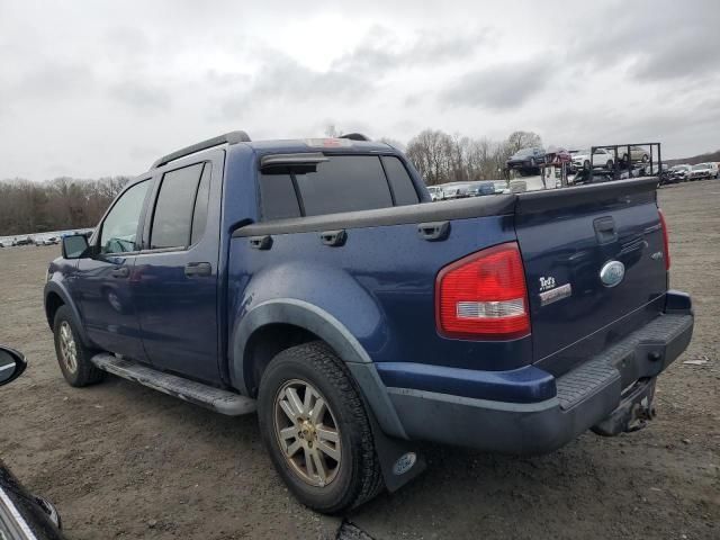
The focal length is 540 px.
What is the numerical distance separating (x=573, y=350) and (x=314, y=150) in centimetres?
220

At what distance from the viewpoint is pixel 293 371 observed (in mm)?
2676

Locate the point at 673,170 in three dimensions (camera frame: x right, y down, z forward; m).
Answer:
(34.24, -10.88, 58.53)

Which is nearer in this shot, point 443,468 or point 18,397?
point 443,468

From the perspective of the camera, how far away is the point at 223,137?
143 inches

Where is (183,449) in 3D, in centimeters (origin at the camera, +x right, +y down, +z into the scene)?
(-122, 124, 370)

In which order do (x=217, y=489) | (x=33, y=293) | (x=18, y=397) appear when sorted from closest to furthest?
1. (x=217, y=489)
2. (x=18, y=397)
3. (x=33, y=293)

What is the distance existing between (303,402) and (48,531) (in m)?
1.46

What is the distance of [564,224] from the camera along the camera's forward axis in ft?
7.58

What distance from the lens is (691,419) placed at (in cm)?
353

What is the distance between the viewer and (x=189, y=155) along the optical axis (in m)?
3.85

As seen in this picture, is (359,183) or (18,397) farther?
(18,397)

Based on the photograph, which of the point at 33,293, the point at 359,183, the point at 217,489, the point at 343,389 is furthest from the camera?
the point at 33,293

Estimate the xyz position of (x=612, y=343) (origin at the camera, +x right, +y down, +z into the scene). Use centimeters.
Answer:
(126, 37, 267)

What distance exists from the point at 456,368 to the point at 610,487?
1385 mm

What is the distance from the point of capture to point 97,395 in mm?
5062

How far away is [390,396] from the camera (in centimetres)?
232

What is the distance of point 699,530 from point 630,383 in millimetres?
691

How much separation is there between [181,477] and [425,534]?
160 centimetres

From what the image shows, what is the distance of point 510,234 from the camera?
2070 mm

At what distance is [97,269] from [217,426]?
1.64 metres

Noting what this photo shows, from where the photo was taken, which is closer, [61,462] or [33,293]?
[61,462]

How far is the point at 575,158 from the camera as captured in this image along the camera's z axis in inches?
1137
